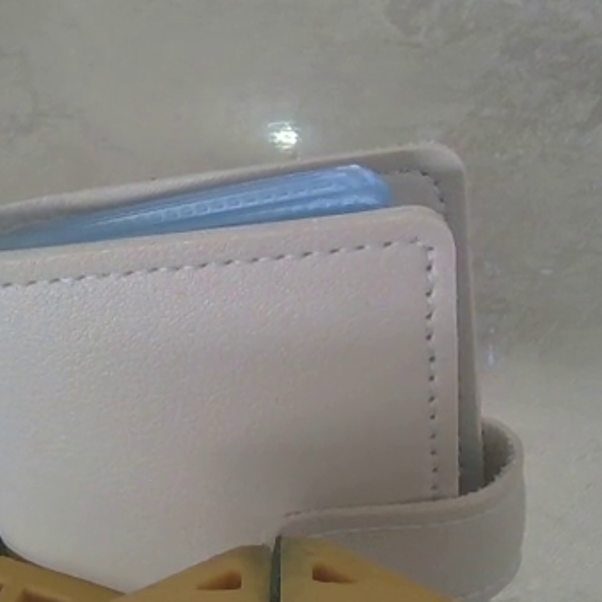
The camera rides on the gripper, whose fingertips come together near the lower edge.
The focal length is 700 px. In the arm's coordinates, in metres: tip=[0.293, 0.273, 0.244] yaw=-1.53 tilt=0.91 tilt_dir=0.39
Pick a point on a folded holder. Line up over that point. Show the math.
Folded holder: at (210, 382)
Where the gripper would land: (508, 590)
Error right in the image ≈ -0.001 m
Error up in the image ≈ 0.023 m
Image right, in the arm's axes = (cos(yaw), sin(yaw)) = (cos(-1.53), sin(-1.53)) = (0.041, -0.999)
Image up, in the arm's axes = (-sin(yaw), cos(yaw)) = (0.999, 0.041)
Move = error right × image right + error up × image up = -0.001 × (0.041, -0.999) + 0.023 × (0.999, 0.041) = (0.023, 0.002) m
Goal = tip + move = (0.293, 0.273) + (0.023, 0.002) = (0.316, 0.275) m
Length of the move = √(0.023² + 0.002²) = 0.023 m
Lined up already (within 0.02 m)? 0.023 ≥ 0.02, so no
